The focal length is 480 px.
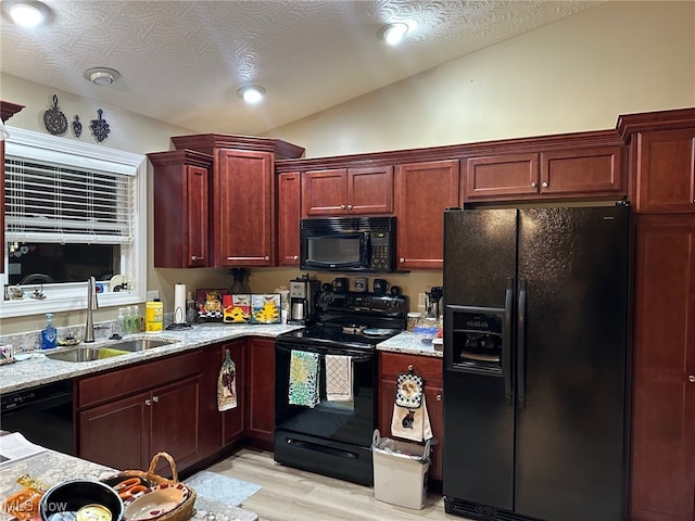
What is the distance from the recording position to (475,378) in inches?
105

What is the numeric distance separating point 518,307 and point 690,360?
0.86 meters

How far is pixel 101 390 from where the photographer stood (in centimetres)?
254

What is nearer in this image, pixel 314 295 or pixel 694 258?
pixel 694 258

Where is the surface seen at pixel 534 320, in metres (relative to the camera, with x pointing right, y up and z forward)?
(1.00, -0.32, 2.55)

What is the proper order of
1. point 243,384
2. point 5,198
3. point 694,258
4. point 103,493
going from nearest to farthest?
1. point 103,493
2. point 694,258
3. point 5,198
4. point 243,384

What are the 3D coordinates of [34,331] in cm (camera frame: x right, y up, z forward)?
(-190, -43, 289)

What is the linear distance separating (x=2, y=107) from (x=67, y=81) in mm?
755

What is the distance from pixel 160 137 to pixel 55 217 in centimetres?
102

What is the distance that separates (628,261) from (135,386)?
2742 mm

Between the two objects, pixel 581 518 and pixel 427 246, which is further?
pixel 427 246

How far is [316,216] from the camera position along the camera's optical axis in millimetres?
3732

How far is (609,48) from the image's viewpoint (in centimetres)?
304

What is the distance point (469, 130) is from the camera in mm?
3479

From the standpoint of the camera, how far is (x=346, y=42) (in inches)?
117

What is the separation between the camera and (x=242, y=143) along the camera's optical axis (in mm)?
3729

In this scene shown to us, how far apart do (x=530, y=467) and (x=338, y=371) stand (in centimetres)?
124

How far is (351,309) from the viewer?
379 centimetres

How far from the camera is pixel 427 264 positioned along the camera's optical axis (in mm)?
3320

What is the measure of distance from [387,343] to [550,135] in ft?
5.63

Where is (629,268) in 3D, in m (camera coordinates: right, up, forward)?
(1.42, -0.04, 2.39)

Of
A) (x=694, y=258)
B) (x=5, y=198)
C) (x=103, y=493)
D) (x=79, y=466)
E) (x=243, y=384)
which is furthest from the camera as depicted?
(x=243, y=384)
